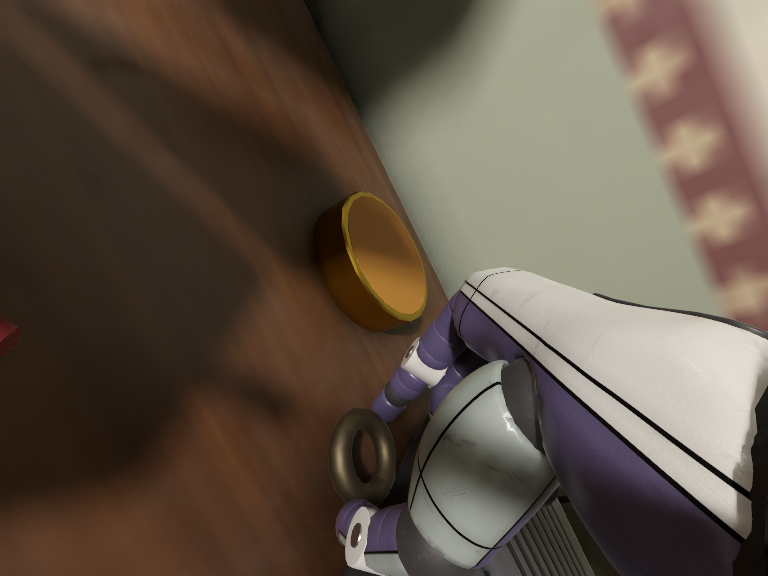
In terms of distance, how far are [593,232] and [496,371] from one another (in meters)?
0.28

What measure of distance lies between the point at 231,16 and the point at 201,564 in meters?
0.28

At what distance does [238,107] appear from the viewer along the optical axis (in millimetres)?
204

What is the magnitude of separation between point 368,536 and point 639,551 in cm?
8.1

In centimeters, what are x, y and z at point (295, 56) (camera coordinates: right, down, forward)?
(-6.8, -17.8, 28.0)

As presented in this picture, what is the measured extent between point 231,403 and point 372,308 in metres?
0.09

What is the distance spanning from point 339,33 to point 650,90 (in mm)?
266

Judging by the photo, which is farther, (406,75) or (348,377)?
(406,75)

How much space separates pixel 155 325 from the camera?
127 millimetres

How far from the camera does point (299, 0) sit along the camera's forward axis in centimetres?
32.3

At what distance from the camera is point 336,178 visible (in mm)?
263

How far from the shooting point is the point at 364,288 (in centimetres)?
19.8

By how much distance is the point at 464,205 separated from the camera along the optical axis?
34.2cm

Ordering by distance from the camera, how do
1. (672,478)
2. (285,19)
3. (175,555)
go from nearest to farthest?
(672,478) < (175,555) < (285,19)

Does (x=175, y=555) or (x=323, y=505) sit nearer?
(x=175, y=555)

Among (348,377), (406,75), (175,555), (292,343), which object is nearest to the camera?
(175,555)

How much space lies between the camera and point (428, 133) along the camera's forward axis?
0.34m

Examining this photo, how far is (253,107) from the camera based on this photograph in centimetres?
21.5

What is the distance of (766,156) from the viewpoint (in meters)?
0.25

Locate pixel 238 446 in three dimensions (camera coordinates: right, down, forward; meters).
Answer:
(-0.054, 0.059, 0.135)

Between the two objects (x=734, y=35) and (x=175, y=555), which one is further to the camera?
(x=734, y=35)

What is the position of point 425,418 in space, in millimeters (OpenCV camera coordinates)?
(27, 85, 237)
